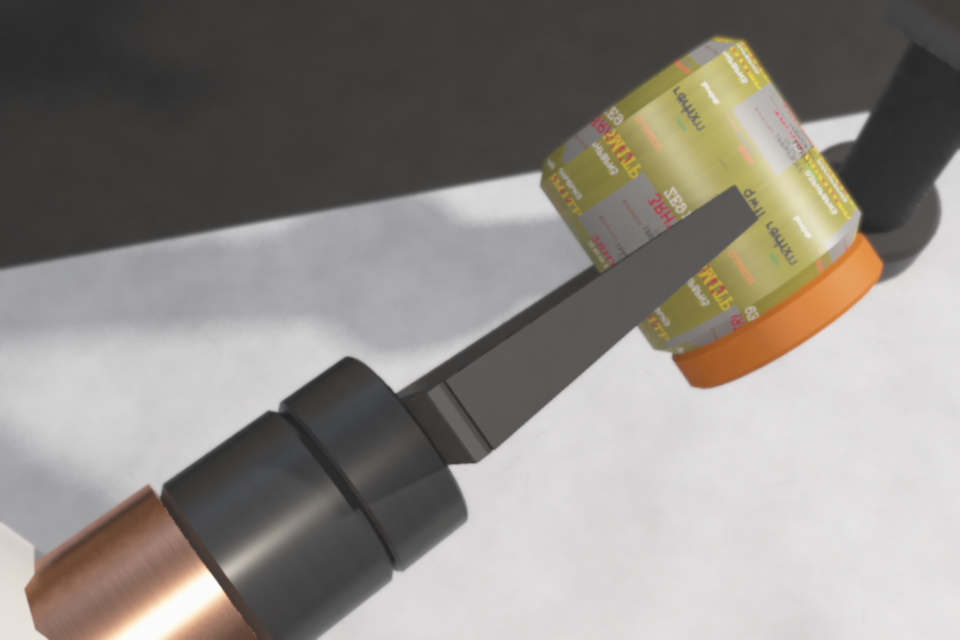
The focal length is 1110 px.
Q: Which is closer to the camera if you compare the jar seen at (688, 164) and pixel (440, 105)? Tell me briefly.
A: That would be the jar seen at (688, 164).
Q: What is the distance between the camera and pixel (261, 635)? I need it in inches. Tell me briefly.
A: 11.9 in from the camera.
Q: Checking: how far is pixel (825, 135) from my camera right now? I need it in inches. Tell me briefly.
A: I'd say 26.3 in.
